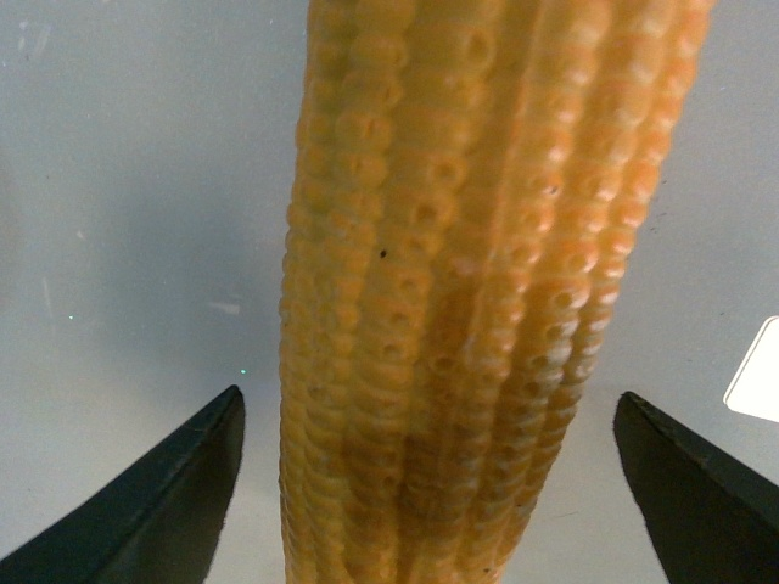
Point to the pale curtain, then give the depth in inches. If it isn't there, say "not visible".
not visible
